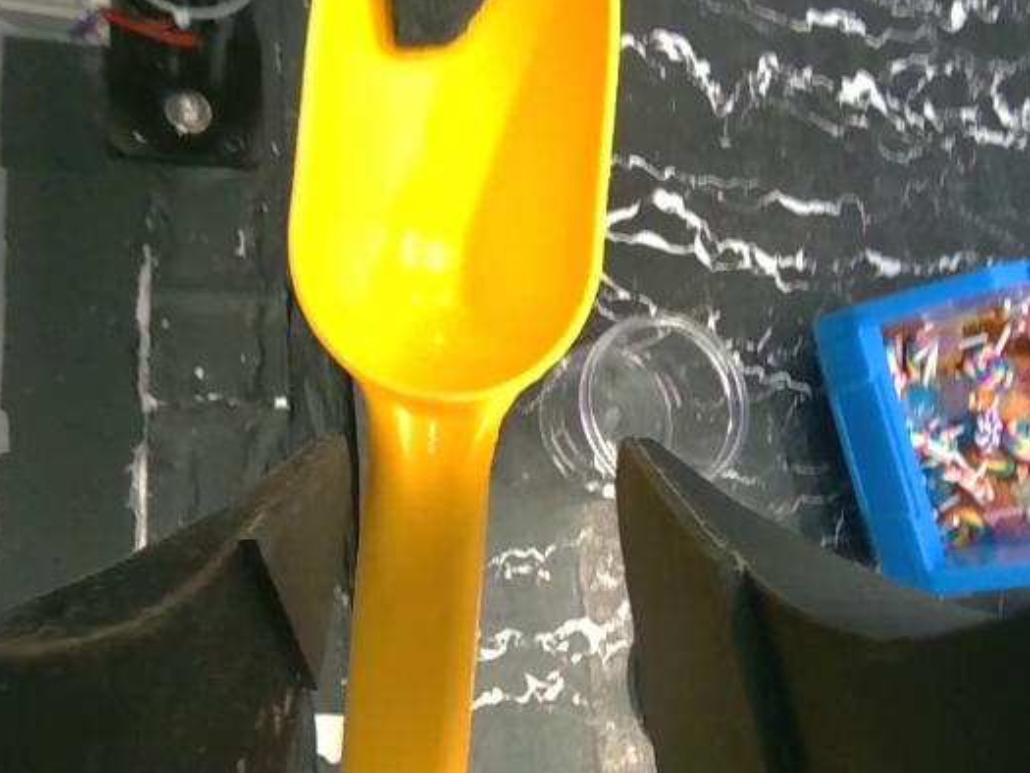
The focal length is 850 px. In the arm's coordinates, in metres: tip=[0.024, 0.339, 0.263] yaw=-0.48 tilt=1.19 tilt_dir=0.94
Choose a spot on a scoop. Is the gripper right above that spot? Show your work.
Scoop: at (452, 152)
Spot straight below the gripper: (470, 459)
Gap right in the image ≈ -0.002 m
Gap up in the image ≈ 0.064 m
Image right, in the arm's axes = (cos(yaw), sin(yaw)) = (cos(-0.48), sin(-0.48)) = (0.887, -0.462)
Image up, in the arm's axes = (-sin(yaw), cos(yaw)) = (0.462, 0.887)
Move = gap right * image right + gap up * image up = -0.002 * (0.887, -0.462) + 0.064 * (0.462, 0.887) = (0.028, 0.058) m
Target = tip + move = (0.024, 0.339) + (0.028, 0.058) = (0.052, 0.397) m
Distance to move = sqrt(0.028^2 + 0.058^2) = 0.064 m
Lined up (within 0.02 m)? 0.064 >= 0.02, so no
